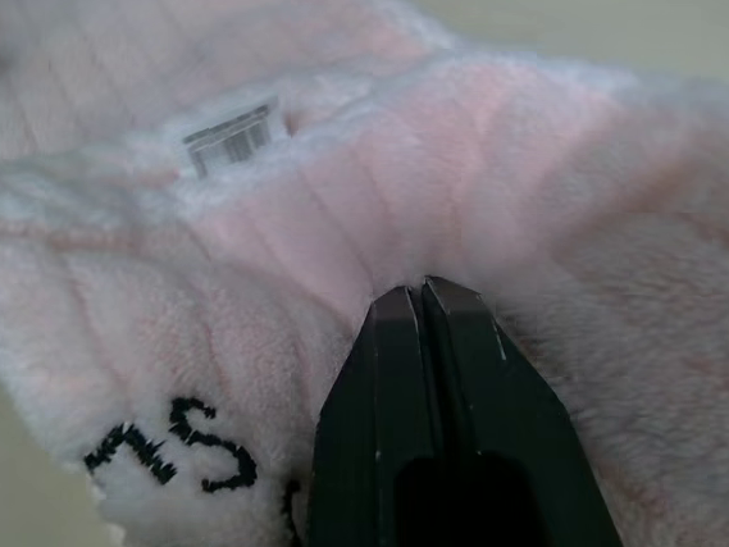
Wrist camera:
The nearer to the camera, of the small striped tag located at (x=231, y=138) and the spot at (x=49, y=383), is the spot at (x=49, y=383).
The spot at (x=281, y=319) lies at roughly 8.2 centimeters from the camera.
The distance from the camera to the spot at (x=396, y=58) exceeds that to the spot at (x=443, y=226) by 2.3 centimeters.
The picture puts the spot at (x=687, y=132) at a depth of 7.6 centimeters.
Straight-line distance, the small striped tag located at (x=231, y=138) to the spot at (x=443, y=226): 4.8 centimeters.
The spot at (x=64, y=138) is more remote from the camera than the spot at (x=605, y=81) by 3.3 centimeters.
From the spot at (x=687, y=132) to the spot at (x=605, y=81) it is 1.8 centimeters.
